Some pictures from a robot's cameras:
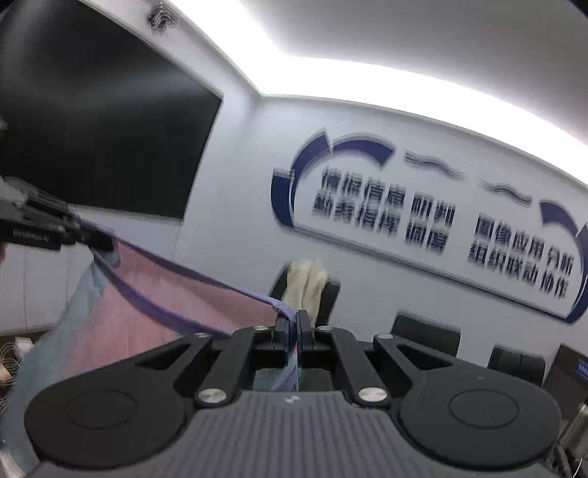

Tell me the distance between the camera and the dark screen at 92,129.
1.45 m or so.
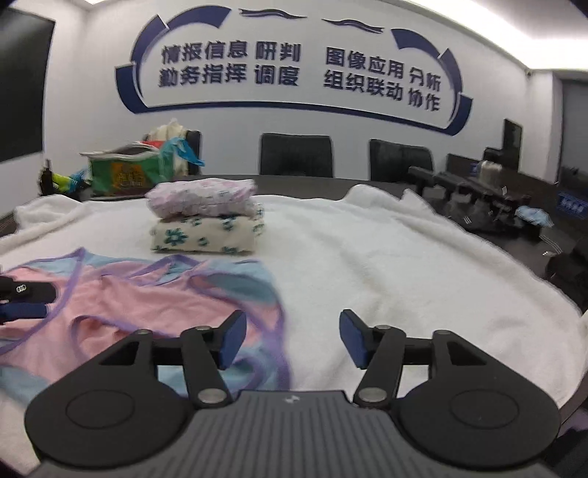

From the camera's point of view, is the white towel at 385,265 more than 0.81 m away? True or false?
false
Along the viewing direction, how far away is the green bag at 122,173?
0.70 m from the camera.
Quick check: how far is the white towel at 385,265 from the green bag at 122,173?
~0.77 m
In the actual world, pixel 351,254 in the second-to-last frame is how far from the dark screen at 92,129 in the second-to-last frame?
They're about 2.54 m apart.
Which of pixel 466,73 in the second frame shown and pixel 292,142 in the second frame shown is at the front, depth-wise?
It looks like pixel 292,142 in the second frame shown is nearer.
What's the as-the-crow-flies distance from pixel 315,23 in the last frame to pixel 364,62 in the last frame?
Approximately 0.65 m.
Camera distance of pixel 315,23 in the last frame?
Estimated at 2.07 m.
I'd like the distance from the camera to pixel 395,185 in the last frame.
Somewhere near 1.15 m.
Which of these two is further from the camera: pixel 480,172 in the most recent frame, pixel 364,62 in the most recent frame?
pixel 364,62 in the most recent frame
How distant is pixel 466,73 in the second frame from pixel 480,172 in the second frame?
About 2.61 m apart.
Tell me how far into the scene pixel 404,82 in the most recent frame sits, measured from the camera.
Somewhere near 2.40 m.
